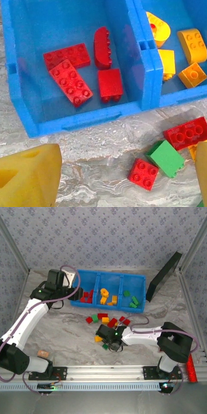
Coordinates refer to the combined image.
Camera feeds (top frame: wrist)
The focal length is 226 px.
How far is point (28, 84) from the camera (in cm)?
26.2
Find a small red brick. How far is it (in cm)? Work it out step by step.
Position in the image: (142, 173)
Edge pixels: (131, 168), (154, 179)
Span in the image = sqrt((154 - 131)^2 + (179 - 168)^2) = 25 px
Real span ≈ 3.5 cm
Depth = focal length * real span / span in the image = 226 * 3.5 / 25 = 31.6 cm
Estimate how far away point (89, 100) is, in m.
0.337
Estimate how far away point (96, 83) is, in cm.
34.8
